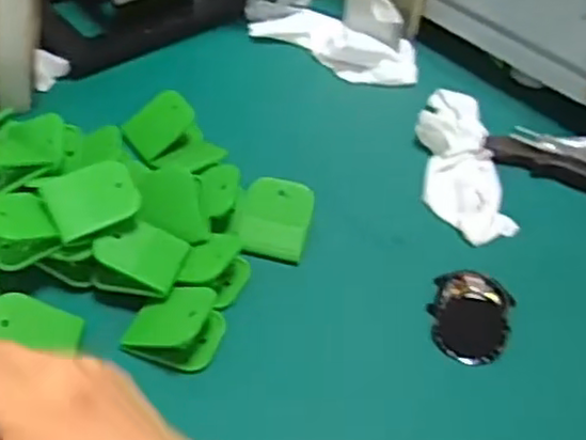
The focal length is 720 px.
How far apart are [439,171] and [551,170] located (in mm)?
85

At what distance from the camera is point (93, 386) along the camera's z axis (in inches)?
12.78

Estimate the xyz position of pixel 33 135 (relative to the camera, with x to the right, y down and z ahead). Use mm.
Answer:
(-189, -62, 516)

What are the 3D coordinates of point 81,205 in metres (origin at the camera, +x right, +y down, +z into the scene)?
(-0.134, -0.009, 0.450)

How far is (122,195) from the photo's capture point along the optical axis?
0.458m

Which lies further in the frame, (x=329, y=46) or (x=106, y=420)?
(x=329, y=46)

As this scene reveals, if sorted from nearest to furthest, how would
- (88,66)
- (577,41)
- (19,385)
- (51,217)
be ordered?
1. (19,385)
2. (51,217)
3. (577,41)
4. (88,66)

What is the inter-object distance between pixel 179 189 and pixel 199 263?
53 mm

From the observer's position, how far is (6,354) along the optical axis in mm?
323

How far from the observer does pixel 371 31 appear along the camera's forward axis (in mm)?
638

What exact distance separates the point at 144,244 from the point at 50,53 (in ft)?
0.800

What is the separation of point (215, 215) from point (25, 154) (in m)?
0.137

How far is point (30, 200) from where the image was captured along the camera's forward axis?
45.4 centimetres

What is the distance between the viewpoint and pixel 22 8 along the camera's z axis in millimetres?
531

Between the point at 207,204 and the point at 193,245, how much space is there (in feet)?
0.106

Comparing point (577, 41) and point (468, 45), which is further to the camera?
point (468, 45)

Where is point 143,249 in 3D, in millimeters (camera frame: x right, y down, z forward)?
(-97, 19, 460)

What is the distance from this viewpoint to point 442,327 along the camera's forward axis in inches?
18.08

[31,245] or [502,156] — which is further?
[502,156]

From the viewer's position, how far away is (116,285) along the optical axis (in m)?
0.461

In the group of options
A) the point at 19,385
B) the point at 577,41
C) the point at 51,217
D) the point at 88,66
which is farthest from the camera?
the point at 88,66

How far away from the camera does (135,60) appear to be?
0.674m

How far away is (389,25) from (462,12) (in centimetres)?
9.2
